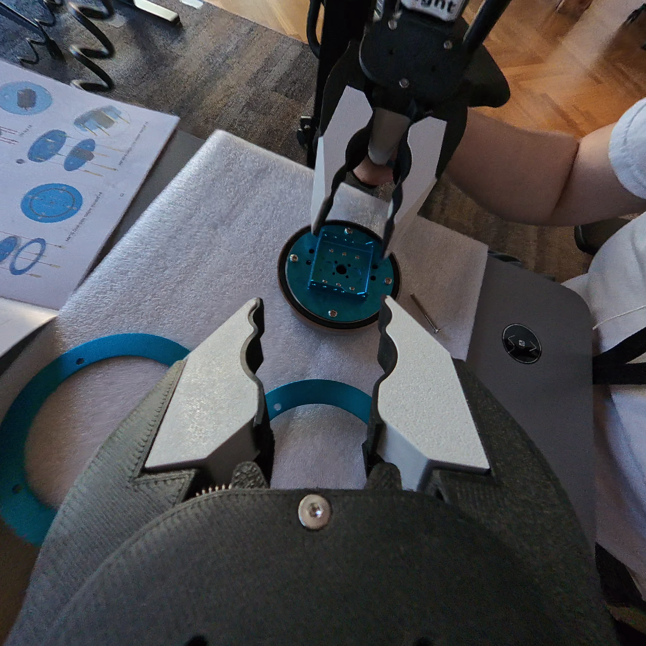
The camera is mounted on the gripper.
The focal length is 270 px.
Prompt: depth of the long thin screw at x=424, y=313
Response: The camera is 216 mm from the long thin screw at x=424, y=313.

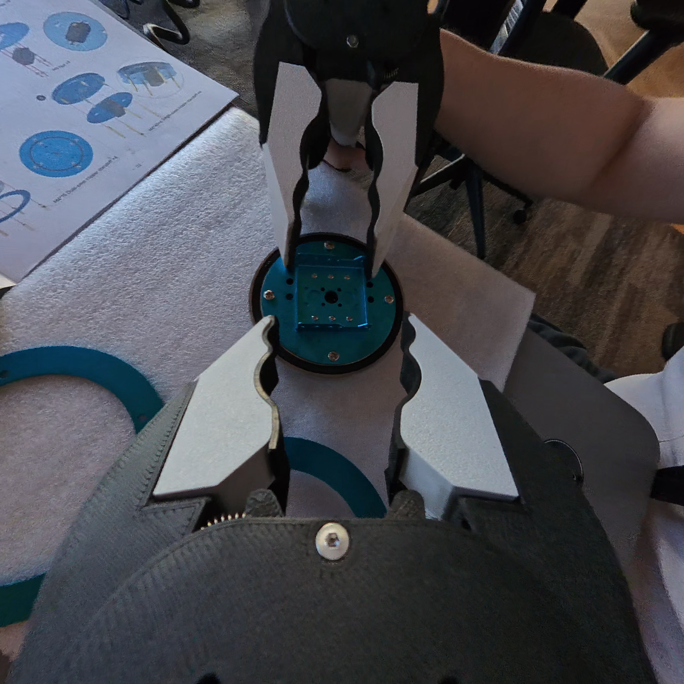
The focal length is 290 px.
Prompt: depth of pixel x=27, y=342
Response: The camera is 153 mm from pixel x=27, y=342.

